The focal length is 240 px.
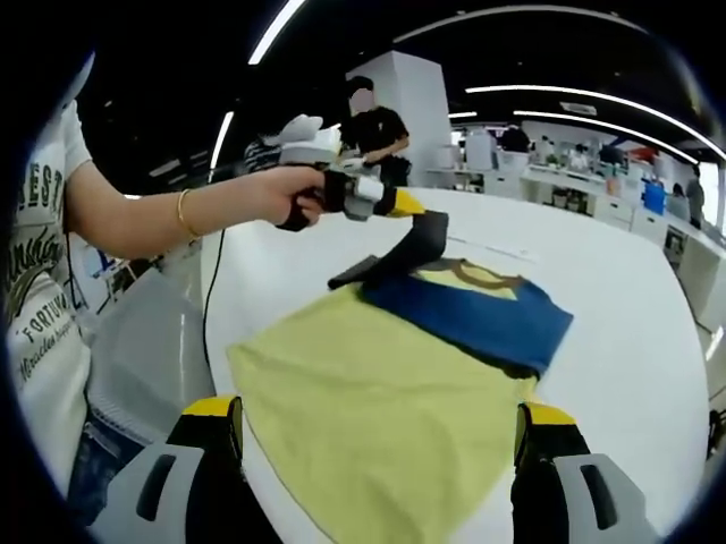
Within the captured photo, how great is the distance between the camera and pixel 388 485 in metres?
0.15

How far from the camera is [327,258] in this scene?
1.835 ft

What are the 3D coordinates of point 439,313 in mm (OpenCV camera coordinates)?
(88, 29, 323)

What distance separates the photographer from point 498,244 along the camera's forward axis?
50.2 cm

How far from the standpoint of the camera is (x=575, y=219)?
0.63 m

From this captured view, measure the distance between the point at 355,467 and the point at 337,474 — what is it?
1.7 cm

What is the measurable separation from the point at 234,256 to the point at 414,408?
2.573 ft

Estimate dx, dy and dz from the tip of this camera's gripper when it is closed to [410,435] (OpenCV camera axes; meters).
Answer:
(0.020, 0.074, 0.060)

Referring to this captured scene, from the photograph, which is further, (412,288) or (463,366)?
(412,288)

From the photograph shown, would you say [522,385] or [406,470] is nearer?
[406,470]

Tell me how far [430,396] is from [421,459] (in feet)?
0.23

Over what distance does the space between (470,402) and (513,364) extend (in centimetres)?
6.6

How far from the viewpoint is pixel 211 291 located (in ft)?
1.69

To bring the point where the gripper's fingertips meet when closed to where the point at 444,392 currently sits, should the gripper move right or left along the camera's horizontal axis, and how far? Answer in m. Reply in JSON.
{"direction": "right", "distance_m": 0.057}

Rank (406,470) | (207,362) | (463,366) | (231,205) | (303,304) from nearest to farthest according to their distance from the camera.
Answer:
(406,470)
(231,205)
(463,366)
(207,362)
(303,304)

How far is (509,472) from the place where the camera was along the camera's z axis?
13.4 cm

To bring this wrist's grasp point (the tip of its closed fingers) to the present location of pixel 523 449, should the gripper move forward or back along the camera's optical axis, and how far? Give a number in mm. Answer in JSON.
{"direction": "back", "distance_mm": 61}

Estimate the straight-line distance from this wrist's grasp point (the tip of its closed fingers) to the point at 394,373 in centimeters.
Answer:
13.1

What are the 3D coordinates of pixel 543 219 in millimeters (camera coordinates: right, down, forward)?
(566, -247, 639)

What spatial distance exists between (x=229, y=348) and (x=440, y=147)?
2.88 metres

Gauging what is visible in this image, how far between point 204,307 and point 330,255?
332 mm

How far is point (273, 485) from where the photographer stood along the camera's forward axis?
0.496 ft

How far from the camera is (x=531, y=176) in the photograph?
1.84 meters

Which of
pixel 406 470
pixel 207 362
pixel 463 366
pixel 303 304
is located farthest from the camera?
pixel 303 304

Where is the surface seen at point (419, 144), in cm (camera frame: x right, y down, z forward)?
(54.1, -184.9, 255.5)

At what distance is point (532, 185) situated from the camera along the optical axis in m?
2.09

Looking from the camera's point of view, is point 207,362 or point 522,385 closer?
point 522,385
